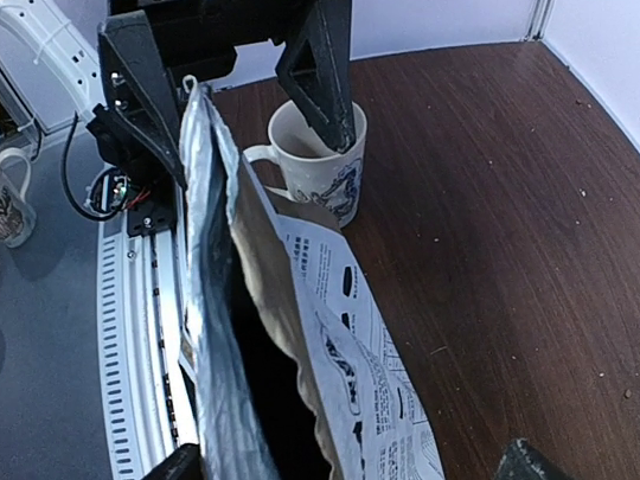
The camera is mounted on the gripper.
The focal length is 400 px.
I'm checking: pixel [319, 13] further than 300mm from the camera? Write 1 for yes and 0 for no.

0

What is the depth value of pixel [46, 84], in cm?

55.0cm

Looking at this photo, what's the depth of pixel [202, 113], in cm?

12.1cm

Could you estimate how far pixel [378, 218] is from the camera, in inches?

18.7in

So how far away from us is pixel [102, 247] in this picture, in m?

0.485m

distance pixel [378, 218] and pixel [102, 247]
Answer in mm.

362mm

